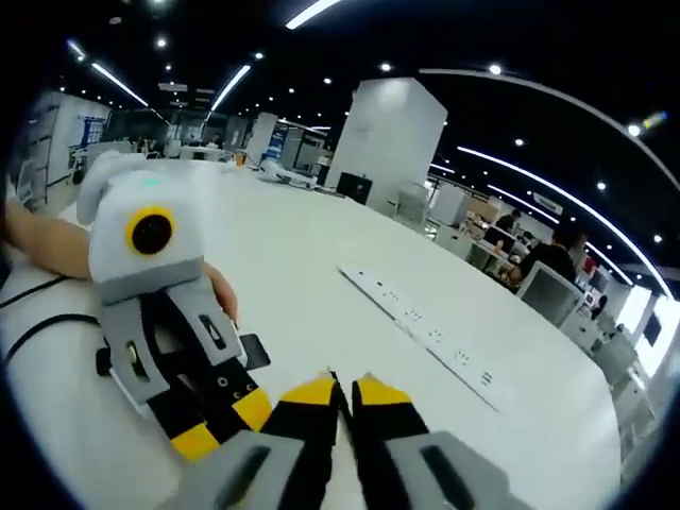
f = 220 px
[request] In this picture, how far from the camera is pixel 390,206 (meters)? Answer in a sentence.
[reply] Relative to the camera, pixel 390,206 sits at a depth of 2.612 m.
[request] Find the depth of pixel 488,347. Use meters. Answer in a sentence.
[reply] The camera depth at pixel 488,347 is 0.260 m.
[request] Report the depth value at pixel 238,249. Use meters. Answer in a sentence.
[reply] Along the camera's viewing axis, pixel 238,249 is 0.294 m out.
